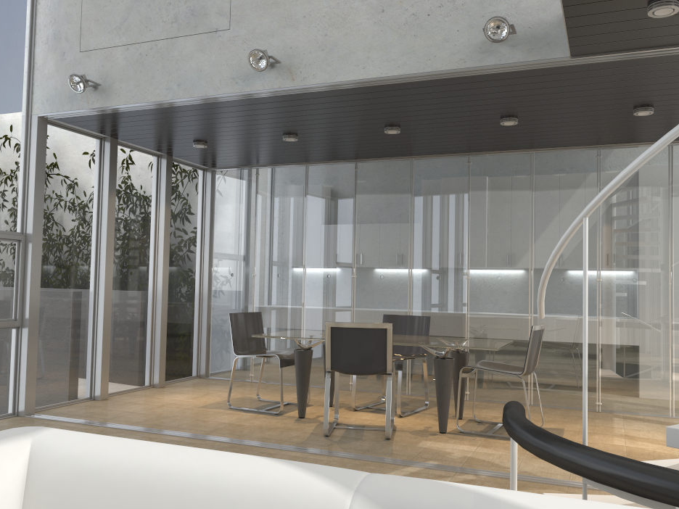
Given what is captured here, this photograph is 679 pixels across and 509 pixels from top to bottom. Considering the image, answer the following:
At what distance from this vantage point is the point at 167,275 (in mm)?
7544

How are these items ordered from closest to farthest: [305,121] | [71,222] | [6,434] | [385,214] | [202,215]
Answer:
[6,434], [305,121], [71,222], [385,214], [202,215]

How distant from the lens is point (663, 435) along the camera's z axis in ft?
17.8

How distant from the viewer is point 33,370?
19.0ft

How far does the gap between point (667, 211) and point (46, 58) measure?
19.9ft

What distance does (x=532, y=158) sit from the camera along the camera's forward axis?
6.84m

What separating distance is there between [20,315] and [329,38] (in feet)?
11.9

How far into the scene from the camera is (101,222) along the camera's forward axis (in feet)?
21.9

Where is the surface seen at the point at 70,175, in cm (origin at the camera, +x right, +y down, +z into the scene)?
(-263, -77, 634)

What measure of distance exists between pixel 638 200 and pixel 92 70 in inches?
208

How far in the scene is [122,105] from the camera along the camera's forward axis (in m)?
5.47

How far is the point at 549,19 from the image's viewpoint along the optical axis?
414 cm

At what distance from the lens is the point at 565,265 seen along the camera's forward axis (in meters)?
6.63

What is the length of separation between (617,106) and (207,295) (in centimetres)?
532

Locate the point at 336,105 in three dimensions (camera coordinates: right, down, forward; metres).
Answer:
(-0.02, -1.23, 5.30)

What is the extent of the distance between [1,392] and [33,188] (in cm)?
181

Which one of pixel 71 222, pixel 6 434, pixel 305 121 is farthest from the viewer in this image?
pixel 71 222

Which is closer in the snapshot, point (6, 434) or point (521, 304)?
point (6, 434)

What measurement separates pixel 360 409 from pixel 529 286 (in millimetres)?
2202

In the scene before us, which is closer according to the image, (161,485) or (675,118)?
(161,485)

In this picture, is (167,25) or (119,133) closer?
(167,25)

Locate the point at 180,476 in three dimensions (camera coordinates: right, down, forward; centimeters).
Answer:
(-44, 61, 178)

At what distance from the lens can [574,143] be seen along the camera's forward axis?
647 cm
